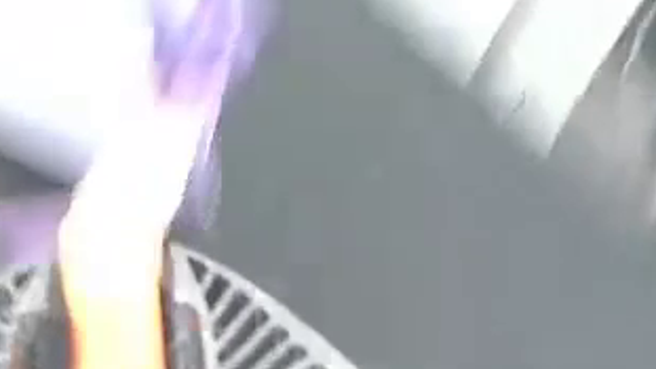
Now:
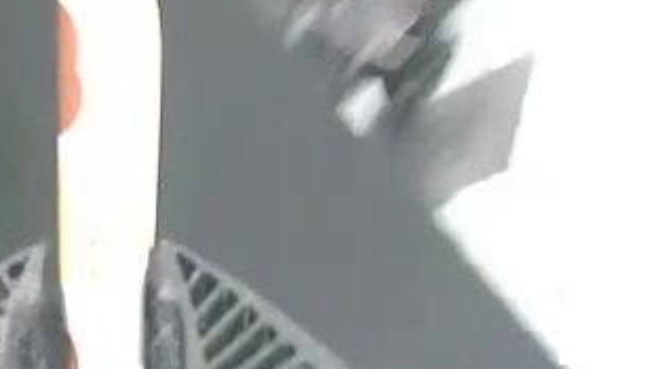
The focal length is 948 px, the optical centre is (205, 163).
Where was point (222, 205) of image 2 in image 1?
out of view
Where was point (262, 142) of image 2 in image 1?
out of view
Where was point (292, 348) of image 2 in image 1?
on the gripper
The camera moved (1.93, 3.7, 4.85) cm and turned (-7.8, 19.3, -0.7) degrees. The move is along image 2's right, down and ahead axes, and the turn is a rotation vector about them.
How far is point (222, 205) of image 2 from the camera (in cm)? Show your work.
In image 1: out of view, so can't triangulate
Depth ~ 35.9 cm
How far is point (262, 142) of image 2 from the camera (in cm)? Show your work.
In image 1: out of view, so can't triangulate
Depth ~ 38.4 cm
